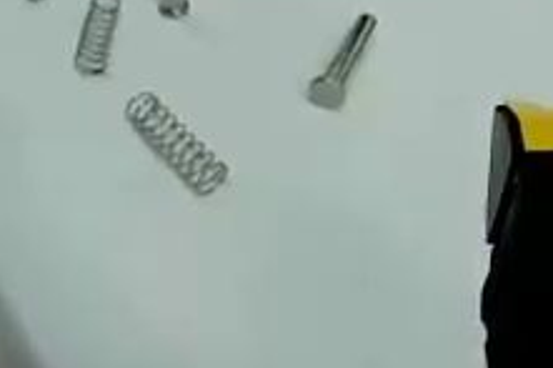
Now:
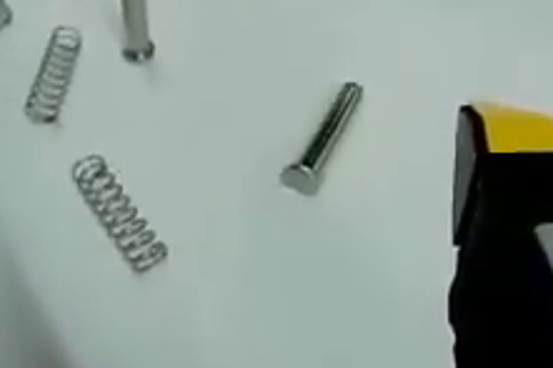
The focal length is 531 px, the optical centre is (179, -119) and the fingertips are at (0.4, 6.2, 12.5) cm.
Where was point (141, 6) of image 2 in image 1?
out of view
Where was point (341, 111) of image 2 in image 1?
[358, 38]
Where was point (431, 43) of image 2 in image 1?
out of view
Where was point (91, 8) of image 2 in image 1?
out of view
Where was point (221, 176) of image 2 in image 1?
[261, 103]
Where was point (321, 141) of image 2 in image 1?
[342, 58]
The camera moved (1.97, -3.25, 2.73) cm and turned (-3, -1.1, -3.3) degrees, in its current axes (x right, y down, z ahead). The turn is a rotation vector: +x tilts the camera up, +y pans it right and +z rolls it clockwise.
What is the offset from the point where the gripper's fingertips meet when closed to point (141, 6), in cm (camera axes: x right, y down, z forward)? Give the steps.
Match in image 1: out of view, so can't triangulate
Estimated depth ≈ 23.9 cm
Right of the camera = (x - centre x) * depth / focal length = (141 - 179) * 23.9 / 531 = -1.7 cm
Down from the camera = (y - centre y) * depth / focal length = (6 - (-119)) * 23.9 / 531 = 5.6 cm
Offset = (right, down, depth) - fingertips = (-1.7, 5.6, 23.9) - (0.4, 6.2, 12.5) = (-2.1, -0.6, 11.4) cm
Would closing now pinch that exact spot? no
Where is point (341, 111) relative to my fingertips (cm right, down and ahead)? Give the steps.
Match in image 1: (358, 38)
Lens distortion: too large to triangulate
Estimated depth ≈ 21.5 cm
Right of the camera ≈ 7.3 cm
Down from the camera ≈ 10.3 cm
Offset = (right, down, depth) - fingertips = (7.3, 10.3, 21.5) - (0.4, 6.2, 12.5) = (6.9, 4.1, 9.0) cm
Would closing now pinch that exact spot? no
